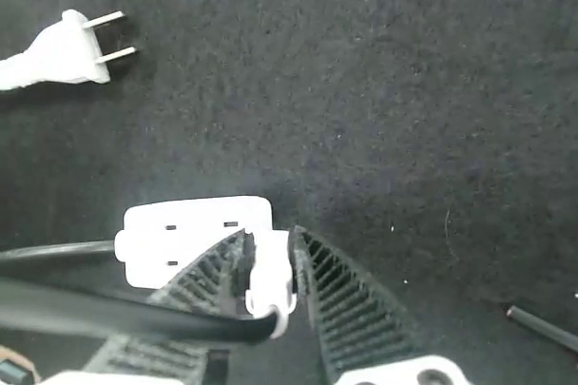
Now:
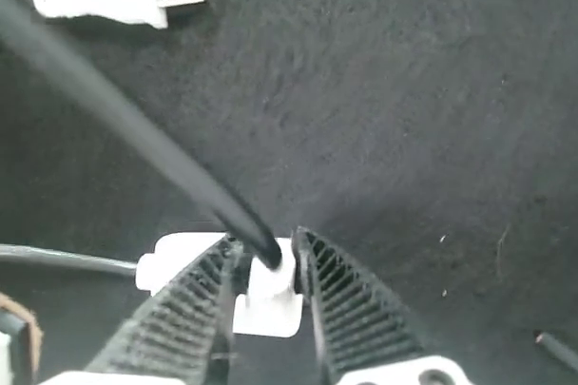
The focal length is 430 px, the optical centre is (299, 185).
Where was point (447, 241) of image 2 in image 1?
[397, 231]
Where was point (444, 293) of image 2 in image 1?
[405, 280]
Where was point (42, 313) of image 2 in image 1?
[42, 358]
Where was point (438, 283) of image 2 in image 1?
[397, 271]
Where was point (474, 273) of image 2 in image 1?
[430, 258]
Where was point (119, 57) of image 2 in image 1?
[73, 114]
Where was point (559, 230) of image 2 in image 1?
[503, 203]
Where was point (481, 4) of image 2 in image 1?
[381, 7]
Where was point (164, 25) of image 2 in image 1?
[107, 78]
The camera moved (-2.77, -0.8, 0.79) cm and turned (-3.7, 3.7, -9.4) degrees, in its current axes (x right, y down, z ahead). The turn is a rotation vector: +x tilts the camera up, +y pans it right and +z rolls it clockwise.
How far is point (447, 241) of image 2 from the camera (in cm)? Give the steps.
In image 1: (397, 231)
Lens distortion: small
Without the rotation = (397, 231) rotated by (3.7, -3.7, 9.4) degrees = (361, 216)
Shift in x = 361 - 447 = -86 px
Pixels from centre = 361 - 299 = 62 px
Depth = (focal length * move right - pixels from centre * move ahead) / shift = (430 * (-2.77) - 62 * 0.79) / (-86) = (-1191.1 - 48.98) / (-86) = -1240.08 / (-86) = 14.4 cm
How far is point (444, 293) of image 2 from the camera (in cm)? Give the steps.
In image 1: (405, 280)
Lens distortion: small
Without the rotation = (405, 280) rotated by (3.7, -3.7, 9.4) degrees = (361, 264)
Shift in x = 361 - 444 = -83 px
Pixels from centre = 361 - 299 = 62 px
Depth = (focal length * move right - pixels from centre * move ahead) / shift = (430 * (-2.77) - 62 * 0.79) / (-83) = (-1191.1 - 48.98) / (-83) = -1240.08 / (-83) = 14.9 cm
